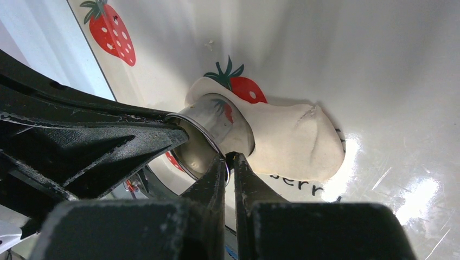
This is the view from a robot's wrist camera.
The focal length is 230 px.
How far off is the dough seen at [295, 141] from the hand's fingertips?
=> 4.2 cm
